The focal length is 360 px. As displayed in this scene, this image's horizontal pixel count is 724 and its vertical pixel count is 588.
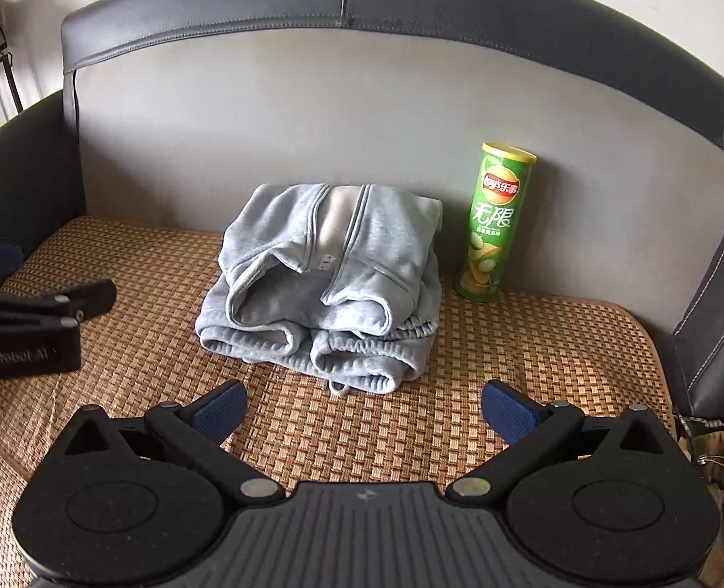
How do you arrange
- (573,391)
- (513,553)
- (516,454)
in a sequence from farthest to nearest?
1. (573,391)
2. (516,454)
3. (513,553)

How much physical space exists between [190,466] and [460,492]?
0.057 metres

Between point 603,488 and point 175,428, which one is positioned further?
point 175,428

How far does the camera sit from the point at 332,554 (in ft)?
0.142

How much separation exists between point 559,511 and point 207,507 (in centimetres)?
6.1

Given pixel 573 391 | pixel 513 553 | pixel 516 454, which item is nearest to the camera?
pixel 513 553

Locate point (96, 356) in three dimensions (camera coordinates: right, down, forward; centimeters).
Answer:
(-32.3, 7.1, 34.3)

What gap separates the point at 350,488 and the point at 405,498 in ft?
0.035

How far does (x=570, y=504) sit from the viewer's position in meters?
0.047

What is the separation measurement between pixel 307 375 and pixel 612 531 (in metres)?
0.332

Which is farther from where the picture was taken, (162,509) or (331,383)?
(331,383)

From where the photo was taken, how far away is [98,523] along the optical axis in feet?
0.129

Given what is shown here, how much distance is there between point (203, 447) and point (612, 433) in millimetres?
98

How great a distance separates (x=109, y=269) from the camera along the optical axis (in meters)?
0.460

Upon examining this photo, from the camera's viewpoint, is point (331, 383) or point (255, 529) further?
point (331, 383)

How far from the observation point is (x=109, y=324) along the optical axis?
381mm

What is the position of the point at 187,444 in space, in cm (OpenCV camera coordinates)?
(-4.1, 3.4, 7.1)

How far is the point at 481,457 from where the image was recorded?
291mm

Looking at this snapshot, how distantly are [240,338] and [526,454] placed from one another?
0.332 m

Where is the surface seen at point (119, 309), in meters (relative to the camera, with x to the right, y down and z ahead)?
(-0.323, 0.017, 0.400)

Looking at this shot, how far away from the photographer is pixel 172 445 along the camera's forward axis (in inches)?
2.76

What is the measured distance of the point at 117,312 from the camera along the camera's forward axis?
0.399 meters

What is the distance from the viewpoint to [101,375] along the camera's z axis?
32.9 centimetres
